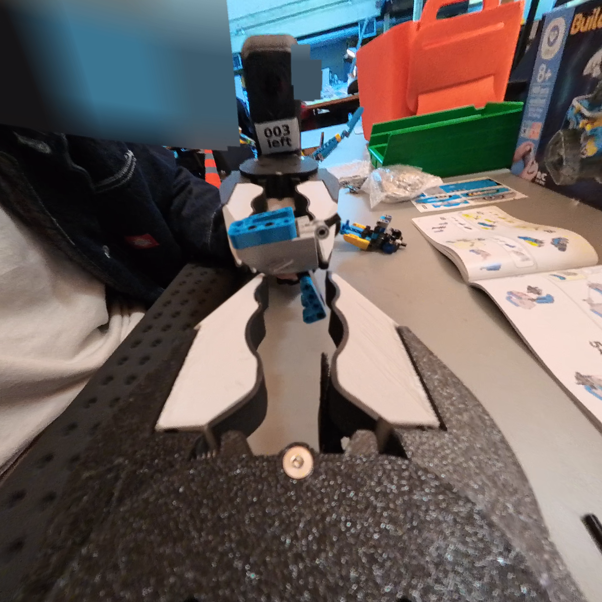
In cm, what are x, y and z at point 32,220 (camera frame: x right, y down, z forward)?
(-25.7, -7.7, 24.2)

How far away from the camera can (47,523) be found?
0.146 metres

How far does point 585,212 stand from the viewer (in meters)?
0.350

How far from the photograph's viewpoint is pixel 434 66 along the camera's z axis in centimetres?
59.1

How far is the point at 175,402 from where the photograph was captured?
6.7 centimetres

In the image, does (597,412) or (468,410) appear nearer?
(468,410)

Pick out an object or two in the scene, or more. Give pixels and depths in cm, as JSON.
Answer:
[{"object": "orange bag", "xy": [440, 58], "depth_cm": 58.3}, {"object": "blue beam", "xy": [312, 303], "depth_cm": 15.2}, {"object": "black perforated mat", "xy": [146, 325], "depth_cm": 27.8}, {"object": "small blue-yellow assembly", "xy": [374, 234], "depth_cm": 34.8}, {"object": "green bin", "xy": [456, 140], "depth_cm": 50.3}, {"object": "plastic bag", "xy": [397, 182], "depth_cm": 46.4}]

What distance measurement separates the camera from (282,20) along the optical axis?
4.562 meters

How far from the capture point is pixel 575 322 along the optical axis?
0.682 ft

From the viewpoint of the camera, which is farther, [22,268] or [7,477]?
[22,268]

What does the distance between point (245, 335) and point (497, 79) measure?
92.5 centimetres

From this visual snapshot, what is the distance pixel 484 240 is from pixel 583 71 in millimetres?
278

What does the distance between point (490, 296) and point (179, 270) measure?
15.86 inches

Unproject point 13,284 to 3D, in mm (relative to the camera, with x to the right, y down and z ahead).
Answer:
(-257, -14, 226)

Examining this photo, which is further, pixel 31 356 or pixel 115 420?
pixel 31 356

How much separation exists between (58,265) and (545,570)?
393mm

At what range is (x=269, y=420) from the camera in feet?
0.638

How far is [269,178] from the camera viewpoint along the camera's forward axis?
0.220 m
